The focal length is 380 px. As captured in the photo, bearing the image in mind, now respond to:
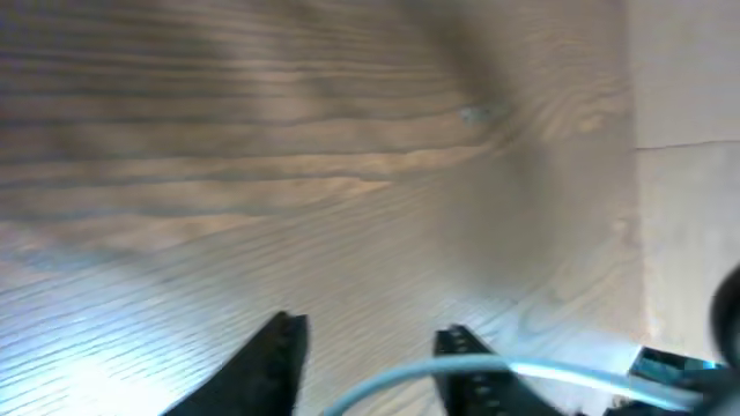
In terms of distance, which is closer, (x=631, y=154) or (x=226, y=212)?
(x=226, y=212)

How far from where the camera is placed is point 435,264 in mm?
318

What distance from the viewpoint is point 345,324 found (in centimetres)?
25.6

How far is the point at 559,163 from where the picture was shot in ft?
1.568

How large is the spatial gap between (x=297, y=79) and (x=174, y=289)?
138 mm

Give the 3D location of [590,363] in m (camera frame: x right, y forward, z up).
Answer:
(0.325, 0.557, -0.232)

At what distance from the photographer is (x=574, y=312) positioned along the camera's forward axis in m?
0.516

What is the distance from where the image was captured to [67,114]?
158 millimetres

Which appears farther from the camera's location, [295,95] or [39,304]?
[295,95]

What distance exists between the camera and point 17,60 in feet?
0.485

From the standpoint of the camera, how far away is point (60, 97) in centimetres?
15.6

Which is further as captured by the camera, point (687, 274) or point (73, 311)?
point (687, 274)

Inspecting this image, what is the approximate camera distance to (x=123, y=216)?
171mm

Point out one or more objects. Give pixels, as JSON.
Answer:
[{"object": "white cable", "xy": [545, 371]}]

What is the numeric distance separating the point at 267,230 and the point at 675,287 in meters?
0.814

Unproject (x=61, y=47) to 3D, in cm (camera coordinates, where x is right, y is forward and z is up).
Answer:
(-13.1, 15.6, 6.8)

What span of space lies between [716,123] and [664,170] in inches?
4.05

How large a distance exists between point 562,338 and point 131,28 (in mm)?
544
